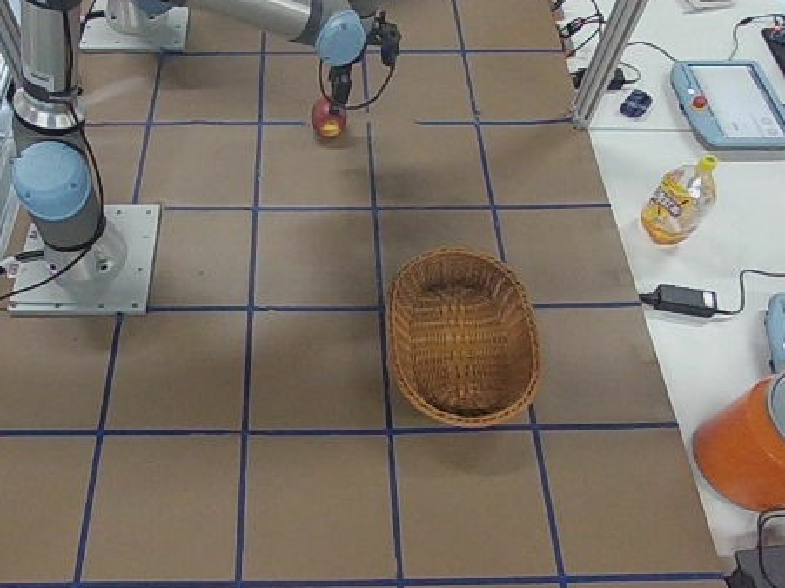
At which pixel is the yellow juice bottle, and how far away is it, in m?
(681, 199), 1.257 m
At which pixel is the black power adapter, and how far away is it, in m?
(681, 300), 1.252 m
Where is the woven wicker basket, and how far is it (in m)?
(465, 324), 1.139 m
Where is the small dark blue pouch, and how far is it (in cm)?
(636, 105), 152.0 cm
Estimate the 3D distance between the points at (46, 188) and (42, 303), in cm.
24.2
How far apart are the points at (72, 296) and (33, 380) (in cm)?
17.0
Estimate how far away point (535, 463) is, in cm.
103.0
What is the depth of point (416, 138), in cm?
139.4
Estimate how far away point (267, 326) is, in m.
1.159
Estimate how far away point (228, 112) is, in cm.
144.0
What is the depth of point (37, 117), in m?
1.059
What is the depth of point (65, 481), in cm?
102.4
